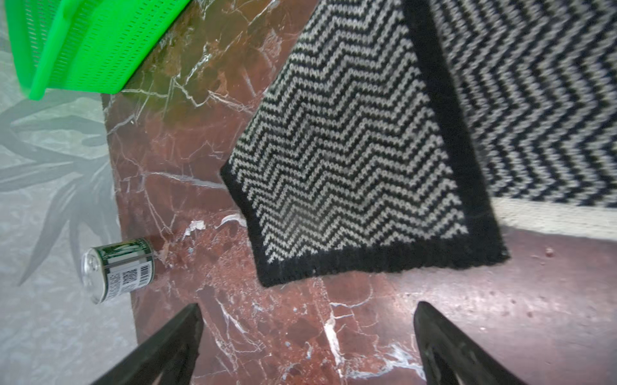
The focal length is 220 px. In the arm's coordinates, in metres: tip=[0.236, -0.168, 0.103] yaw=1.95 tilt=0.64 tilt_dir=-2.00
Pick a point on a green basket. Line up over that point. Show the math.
Green basket: pixel (80, 43)
Going straight down, the gripper lands at: (359, 253)
Error right in the image ≈ -0.299 m
Error up in the image ≈ 0.208 m
Image right, in the arm's axes = (cos(yaw), sin(yaw)) = (cos(1.95), sin(1.95)) = (-0.370, 0.929)
Image up, in the arm's axes = (-sin(yaw), cos(yaw)) = (-0.929, -0.370)
Move = error right * image right + error up * image up = -0.299 * (-0.370, 0.929) + 0.208 * (-0.929, -0.370) = (-0.083, -0.355) m
Goal = tip + move = (0.236, -0.168) + (-0.083, -0.355) = (0.153, -0.523) m
Length of the move = sqrt((-0.083)^2 + (-0.355)^2) = 0.365 m
Already lined up (within 0.02 m)? 0.365 >= 0.02, so no
